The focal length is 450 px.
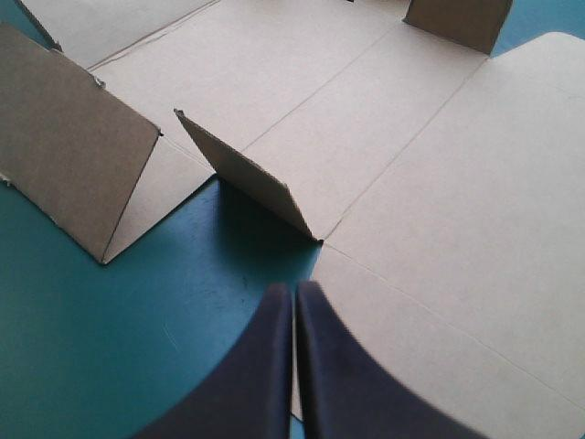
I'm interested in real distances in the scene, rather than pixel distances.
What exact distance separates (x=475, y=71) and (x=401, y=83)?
0.075 m

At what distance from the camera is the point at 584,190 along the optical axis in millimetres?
344

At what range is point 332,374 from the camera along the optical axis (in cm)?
7.5

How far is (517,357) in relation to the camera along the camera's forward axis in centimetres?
26.8

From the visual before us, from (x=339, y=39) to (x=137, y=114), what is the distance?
9.60 inches

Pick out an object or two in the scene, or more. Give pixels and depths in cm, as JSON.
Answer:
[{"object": "leaning side wall", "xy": [78, 175], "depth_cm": 32.2}]

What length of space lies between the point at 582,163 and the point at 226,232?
284mm

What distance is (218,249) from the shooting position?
310mm

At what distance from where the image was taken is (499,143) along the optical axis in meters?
0.374

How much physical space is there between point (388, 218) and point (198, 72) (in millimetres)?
228

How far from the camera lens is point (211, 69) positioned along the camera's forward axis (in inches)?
16.95

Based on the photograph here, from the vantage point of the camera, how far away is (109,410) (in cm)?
24.8

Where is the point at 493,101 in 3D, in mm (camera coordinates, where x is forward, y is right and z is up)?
(405, 182, 85)

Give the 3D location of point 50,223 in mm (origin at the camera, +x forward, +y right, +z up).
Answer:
(322, -168, -19)

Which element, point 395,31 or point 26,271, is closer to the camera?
point 26,271

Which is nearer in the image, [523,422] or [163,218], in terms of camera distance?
[523,422]

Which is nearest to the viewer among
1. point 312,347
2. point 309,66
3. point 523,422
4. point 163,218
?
point 312,347

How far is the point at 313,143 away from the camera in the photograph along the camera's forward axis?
0.372 metres
